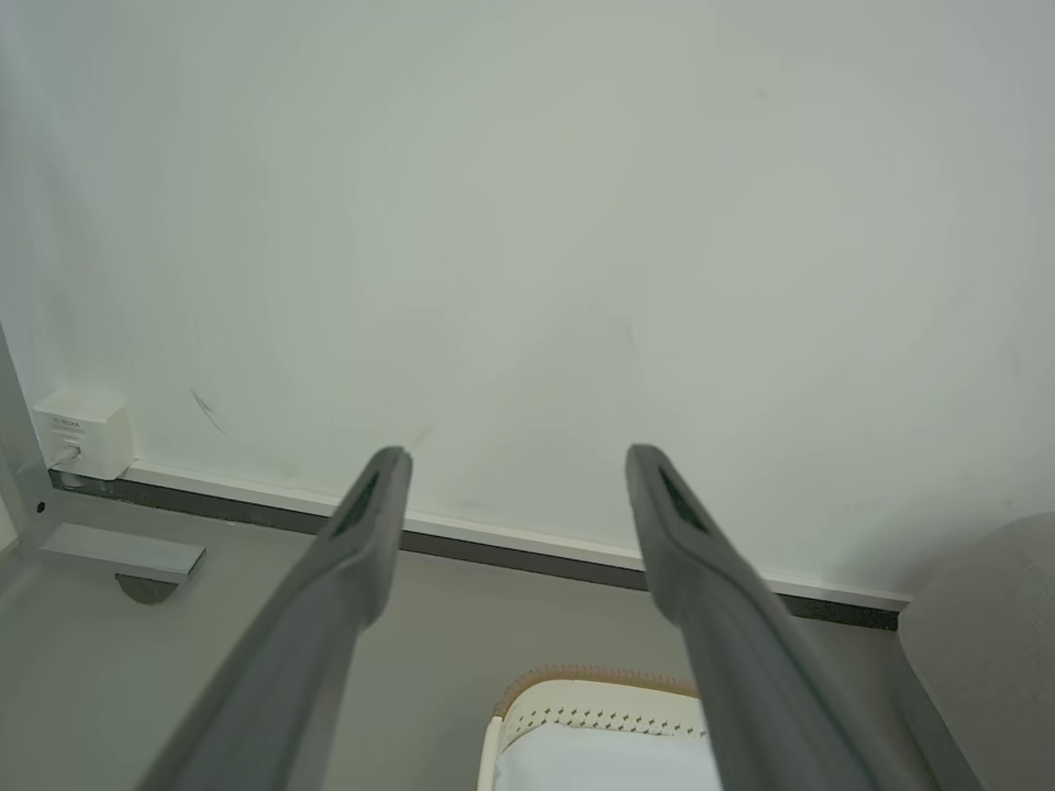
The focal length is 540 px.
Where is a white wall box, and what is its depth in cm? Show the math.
Location: (85, 434)
Edge pixels: (79, 474), (87, 391)
Apparent span = sqrt((87 - 79)**2 + (474 - 391)**2) = 83 px
Actual span ~ 10.3 cm
Depth = focal length * actual span / apparent span = 540 * 10.3 / 83 = 67.0 cm
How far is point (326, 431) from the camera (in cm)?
65.4
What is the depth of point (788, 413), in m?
0.612
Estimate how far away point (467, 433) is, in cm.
64.6
